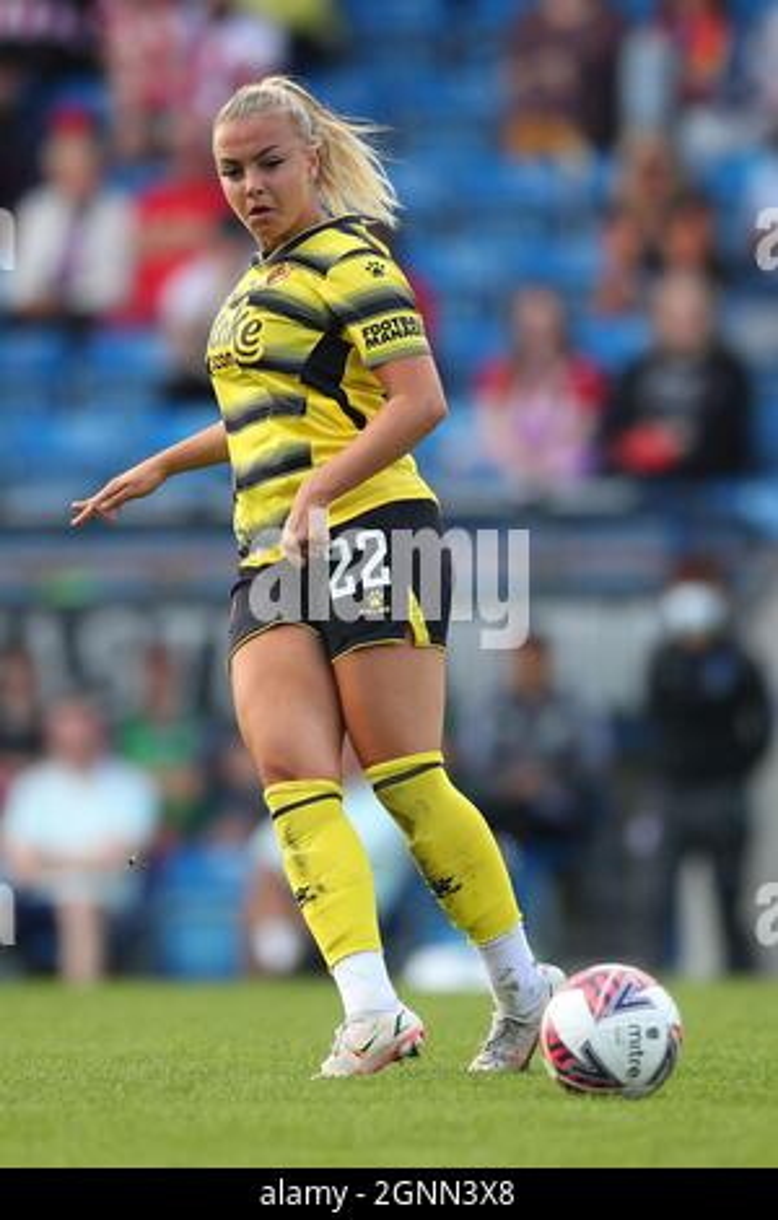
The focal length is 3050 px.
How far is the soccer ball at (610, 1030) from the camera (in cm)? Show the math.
Endpoints: (540, 1030), (681, 1030)
True span ≈ 29.9 cm
Span in pixels = 681 − 540 = 141 px
Distance = focal length × true span / span in pixels = 3050 × 29.9 / 141 = 646.8 cm
